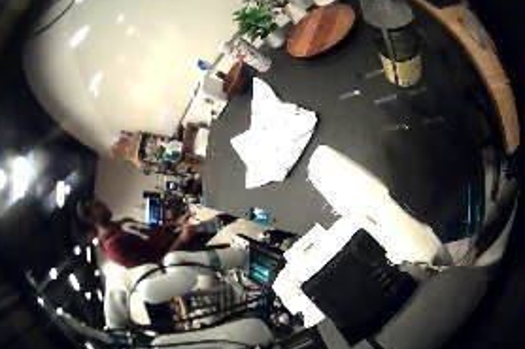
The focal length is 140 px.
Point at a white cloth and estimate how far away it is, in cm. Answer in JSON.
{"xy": [270, 148], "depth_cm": 40.9}
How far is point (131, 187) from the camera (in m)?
3.64
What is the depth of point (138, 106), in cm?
126.8
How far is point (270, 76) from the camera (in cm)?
54.4
